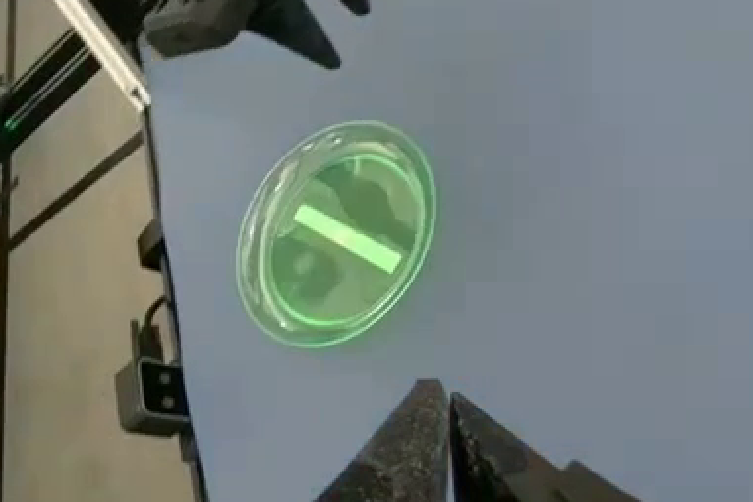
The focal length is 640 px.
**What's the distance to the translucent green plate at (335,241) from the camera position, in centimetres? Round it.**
I'd estimate 43 centimetres.

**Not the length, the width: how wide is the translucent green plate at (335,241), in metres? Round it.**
It measures about 0.16 metres.

